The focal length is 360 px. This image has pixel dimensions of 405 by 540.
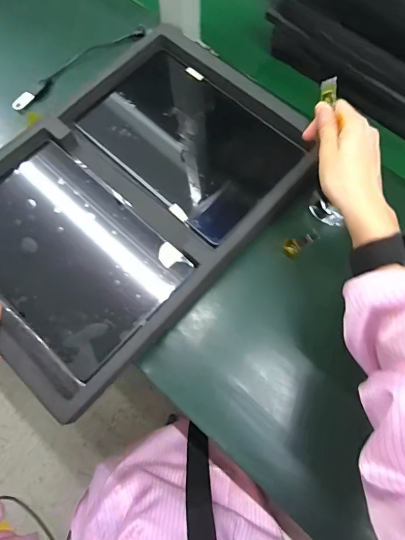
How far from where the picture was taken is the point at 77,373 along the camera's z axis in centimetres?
35.0

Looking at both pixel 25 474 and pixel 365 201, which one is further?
pixel 25 474

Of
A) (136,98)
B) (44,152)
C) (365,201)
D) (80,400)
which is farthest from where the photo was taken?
(136,98)

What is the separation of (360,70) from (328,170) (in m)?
0.254

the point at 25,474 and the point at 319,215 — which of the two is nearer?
the point at 319,215

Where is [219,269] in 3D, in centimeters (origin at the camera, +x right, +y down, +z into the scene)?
(1.9, -0.1, 38.9)

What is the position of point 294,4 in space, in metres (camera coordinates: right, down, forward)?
(0.118, -0.340, 0.459)

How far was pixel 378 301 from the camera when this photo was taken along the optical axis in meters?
0.260

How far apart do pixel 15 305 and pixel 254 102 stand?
0.421m

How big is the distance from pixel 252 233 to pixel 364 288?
15.3cm

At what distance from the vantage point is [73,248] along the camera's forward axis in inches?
15.24

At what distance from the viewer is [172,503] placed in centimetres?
41.4

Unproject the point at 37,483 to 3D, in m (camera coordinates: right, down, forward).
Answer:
(-0.438, 0.567, 0.954)

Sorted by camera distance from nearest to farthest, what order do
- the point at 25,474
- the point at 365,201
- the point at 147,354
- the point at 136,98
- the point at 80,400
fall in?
the point at 365,201, the point at 80,400, the point at 147,354, the point at 136,98, the point at 25,474

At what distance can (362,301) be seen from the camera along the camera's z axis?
0.269 meters

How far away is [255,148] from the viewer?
40.87 inches

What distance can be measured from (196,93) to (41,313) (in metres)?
0.450

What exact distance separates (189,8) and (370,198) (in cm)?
36.3

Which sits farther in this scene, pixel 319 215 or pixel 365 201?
pixel 319 215

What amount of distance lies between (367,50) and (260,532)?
23.89 inches

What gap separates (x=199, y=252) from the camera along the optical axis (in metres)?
0.382

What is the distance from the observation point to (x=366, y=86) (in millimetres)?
474

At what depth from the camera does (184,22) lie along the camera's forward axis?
18.57 inches
